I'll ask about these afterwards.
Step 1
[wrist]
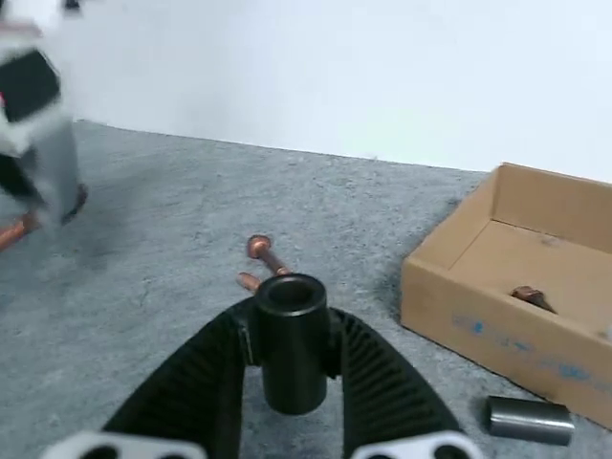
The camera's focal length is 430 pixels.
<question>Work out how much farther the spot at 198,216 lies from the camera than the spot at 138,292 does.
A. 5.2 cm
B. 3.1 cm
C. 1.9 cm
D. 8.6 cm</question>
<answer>D. 8.6 cm</answer>
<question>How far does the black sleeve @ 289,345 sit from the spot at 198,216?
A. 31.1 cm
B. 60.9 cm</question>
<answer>A. 31.1 cm</answer>
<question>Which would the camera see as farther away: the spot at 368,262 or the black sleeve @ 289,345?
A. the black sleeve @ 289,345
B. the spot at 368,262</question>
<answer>B. the spot at 368,262</answer>
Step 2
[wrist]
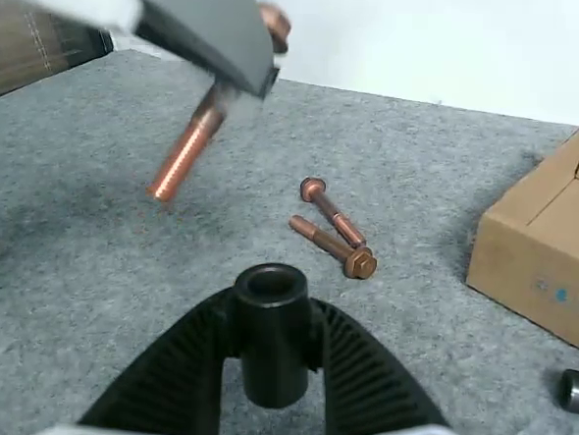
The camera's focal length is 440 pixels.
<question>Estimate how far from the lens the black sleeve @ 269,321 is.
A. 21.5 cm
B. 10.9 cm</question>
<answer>B. 10.9 cm</answer>
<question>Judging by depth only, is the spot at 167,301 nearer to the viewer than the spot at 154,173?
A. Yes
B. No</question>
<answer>A. Yes</answer>
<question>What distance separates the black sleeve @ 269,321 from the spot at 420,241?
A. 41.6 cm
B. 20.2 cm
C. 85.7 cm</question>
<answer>B. 20.2 cm</answer>
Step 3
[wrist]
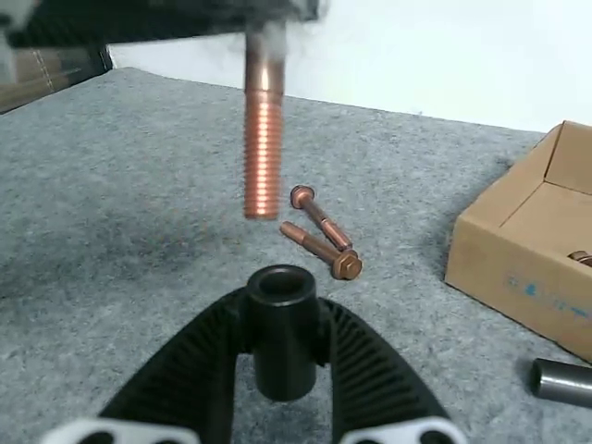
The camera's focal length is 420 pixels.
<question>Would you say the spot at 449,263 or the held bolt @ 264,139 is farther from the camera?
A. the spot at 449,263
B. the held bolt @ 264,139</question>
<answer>A. the spot at 449,263</answer>
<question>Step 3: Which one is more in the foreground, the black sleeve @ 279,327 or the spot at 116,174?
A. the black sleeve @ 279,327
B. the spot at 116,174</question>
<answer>A. the black sleeve @ 279,327</answer>
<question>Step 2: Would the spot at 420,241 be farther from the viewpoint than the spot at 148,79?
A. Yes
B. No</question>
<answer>B. No</answer>
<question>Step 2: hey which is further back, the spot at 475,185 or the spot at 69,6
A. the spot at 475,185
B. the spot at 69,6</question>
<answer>A. the spot at 475,185</answer>
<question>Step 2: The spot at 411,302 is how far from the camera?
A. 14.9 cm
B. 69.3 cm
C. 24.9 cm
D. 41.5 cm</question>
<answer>C. 24.9 cm</answer>
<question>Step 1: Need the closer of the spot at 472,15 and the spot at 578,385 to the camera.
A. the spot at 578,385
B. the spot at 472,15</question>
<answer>A. the spot at 578,385</answer>
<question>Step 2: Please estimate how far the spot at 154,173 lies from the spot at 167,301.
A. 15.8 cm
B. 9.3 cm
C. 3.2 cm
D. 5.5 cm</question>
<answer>A. 15.8 cm</answer>
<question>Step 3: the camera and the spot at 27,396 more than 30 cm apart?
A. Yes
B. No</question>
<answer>B. No</answer>
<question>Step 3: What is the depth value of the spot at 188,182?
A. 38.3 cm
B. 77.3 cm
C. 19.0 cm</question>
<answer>A. 38.3 cm</answer>
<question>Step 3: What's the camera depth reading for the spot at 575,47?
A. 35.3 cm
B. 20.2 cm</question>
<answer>A. 35.3 cm</answer>
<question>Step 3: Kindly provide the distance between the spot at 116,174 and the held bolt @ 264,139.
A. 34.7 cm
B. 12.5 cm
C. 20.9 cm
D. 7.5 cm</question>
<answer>A. 34.7 cm</answer>
